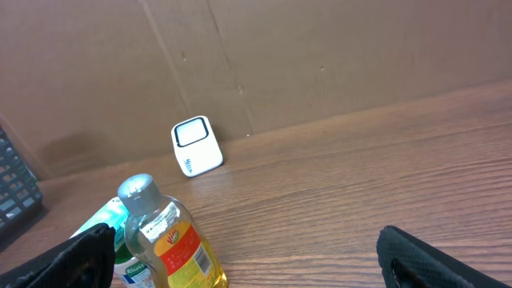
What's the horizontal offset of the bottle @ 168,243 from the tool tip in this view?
Left: 7.6cm.
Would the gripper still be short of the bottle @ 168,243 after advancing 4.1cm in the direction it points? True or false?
True.
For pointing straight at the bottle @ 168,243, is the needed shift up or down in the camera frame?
Down.
